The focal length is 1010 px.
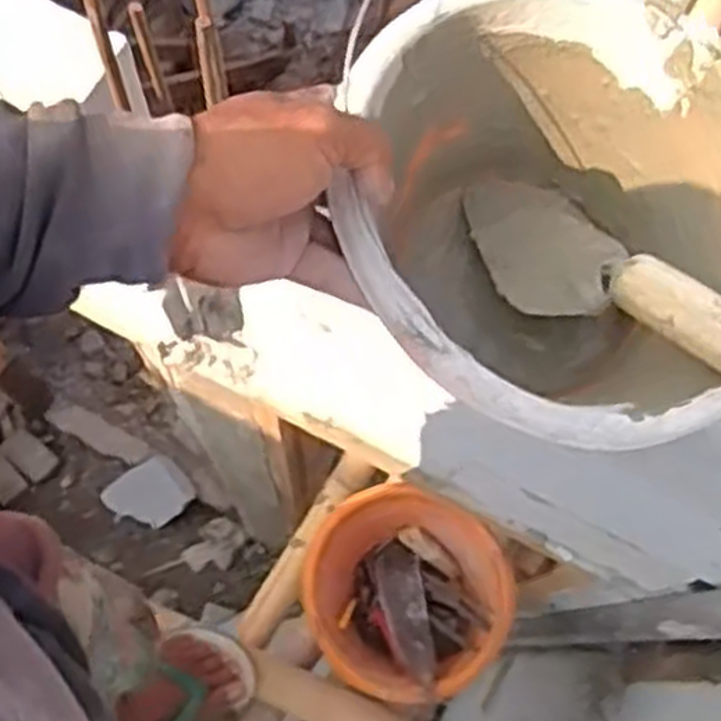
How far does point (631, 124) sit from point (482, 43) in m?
0.106

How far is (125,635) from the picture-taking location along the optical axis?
77.7 cm

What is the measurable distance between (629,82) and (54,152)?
342 millimetres

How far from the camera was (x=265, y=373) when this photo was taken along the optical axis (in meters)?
1.260

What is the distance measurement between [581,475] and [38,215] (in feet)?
2.307

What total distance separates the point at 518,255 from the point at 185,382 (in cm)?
78.7

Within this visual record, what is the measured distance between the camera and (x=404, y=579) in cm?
136.4

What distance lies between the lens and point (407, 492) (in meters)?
1.313

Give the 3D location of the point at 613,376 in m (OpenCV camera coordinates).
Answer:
(0.160, 0.010, 0.647)

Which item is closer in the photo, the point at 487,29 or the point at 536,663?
the point at 487,29

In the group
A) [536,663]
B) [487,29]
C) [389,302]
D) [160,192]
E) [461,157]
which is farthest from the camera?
[536,663]

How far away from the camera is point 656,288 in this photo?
0.529 m

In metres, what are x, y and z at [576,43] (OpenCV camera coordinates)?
(0.124, -0.182, 0.580)

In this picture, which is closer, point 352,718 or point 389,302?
point 389,302

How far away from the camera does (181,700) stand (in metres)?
1.296

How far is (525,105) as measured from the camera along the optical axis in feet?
2.108

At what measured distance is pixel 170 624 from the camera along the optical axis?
132.0 centimetres

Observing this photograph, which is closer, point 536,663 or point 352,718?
point 352,718

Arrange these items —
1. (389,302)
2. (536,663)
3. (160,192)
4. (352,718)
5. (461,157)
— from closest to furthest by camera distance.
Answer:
(160,192) < (389,302) < (461,157) < (352,718) < (536,663)

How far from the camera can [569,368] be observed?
2.208 ft

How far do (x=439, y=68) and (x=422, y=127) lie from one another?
41 mm

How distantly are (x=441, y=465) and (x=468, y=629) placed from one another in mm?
290

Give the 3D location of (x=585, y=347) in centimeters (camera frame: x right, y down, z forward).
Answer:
(14.9, -0.9, 67.2)
